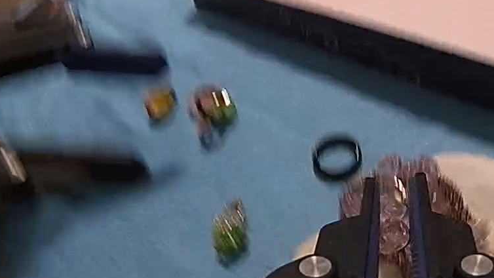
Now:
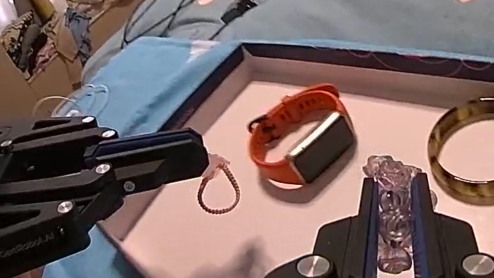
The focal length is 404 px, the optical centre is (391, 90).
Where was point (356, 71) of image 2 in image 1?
out of view
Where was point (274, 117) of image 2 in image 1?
out of view
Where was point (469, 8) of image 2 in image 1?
out of view
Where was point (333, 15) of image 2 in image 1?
out of view
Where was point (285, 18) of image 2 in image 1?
out of view
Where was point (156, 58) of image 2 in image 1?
out of view
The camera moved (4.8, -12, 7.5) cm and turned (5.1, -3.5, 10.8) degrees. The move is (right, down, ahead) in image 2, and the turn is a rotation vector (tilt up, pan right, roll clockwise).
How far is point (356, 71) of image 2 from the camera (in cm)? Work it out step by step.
Match in image 1: out of view, so can't triangulate
Depth by eye ≈ 26.9 cm
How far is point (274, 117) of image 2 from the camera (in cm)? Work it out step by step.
Match in image 1: out of view, so can't triangulate
Depth by eye ≈ 25.5 cm
